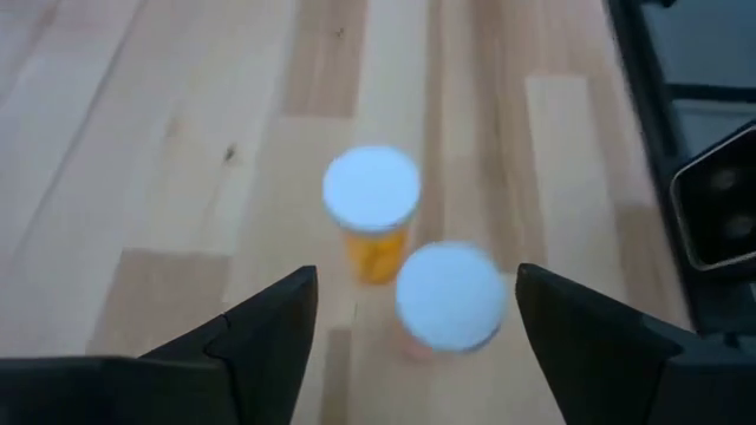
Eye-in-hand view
- the orange bottle at pixel (372, 202) horizontal side vs hand: Left.
- fingertips → the pinkish-red bottle at pixel (449, 294): 2 cm.
